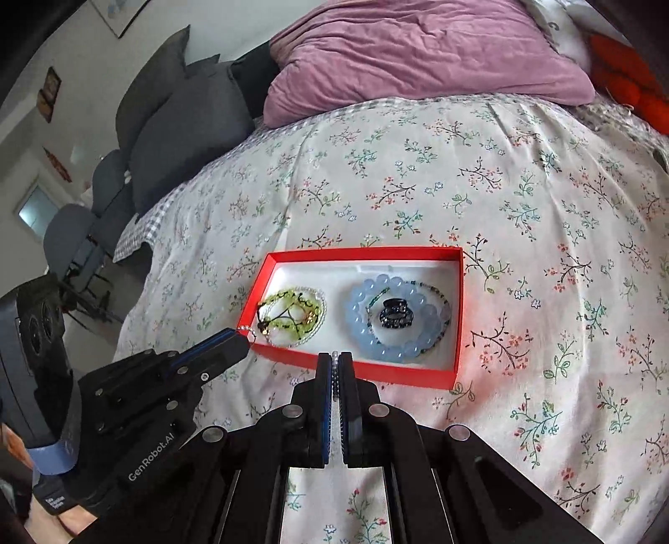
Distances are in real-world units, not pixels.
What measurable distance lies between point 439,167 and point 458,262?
0.164 meters

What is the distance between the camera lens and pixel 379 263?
206mm

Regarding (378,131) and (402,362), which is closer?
(402,362)

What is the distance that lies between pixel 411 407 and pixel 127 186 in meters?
1.587

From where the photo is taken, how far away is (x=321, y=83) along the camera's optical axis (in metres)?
0.427

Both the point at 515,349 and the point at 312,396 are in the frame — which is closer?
the point at 312,396

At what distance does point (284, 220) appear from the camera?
0.341 m

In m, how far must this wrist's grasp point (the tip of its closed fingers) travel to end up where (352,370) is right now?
0.025

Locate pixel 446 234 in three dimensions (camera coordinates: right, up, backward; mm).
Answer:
(109, 59, -234)

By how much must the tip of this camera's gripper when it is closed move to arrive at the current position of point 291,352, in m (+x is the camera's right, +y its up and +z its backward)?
(-0.034, -0.007, -0.057)

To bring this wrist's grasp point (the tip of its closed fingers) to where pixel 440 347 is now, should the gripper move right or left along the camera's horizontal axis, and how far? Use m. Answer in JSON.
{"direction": "right", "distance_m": 0.070}

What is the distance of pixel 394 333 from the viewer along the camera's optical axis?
18.0 centimetres

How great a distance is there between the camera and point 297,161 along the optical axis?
0.368m

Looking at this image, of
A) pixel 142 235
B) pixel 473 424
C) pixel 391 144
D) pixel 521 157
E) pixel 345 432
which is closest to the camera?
pixel 345 432

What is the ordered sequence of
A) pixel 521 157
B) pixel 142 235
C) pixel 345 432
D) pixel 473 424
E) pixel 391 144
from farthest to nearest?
pixel 142 235, pixel 391 144, pixel 521 157, pixel 473 424, pixel 345 432

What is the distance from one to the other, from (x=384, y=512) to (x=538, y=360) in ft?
0.532

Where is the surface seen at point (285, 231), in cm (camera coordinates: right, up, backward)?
(-6.5, 8.2, -32.7)

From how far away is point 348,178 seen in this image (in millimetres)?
317

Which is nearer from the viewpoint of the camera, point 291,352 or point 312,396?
point 312,396

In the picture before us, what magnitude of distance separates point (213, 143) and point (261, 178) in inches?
17.40

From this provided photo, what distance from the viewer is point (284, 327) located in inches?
8.28

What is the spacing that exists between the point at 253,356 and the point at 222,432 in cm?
20.0

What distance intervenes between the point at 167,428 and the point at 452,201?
1.007 feet

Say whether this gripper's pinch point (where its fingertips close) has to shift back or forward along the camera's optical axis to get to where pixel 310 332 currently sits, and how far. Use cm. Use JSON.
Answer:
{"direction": "forward", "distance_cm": 7.4}

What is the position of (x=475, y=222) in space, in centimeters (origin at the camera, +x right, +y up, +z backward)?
(14.1, 7.3, -22.7)

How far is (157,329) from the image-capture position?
14.78 inches

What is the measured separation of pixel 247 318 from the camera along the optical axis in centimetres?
22.1
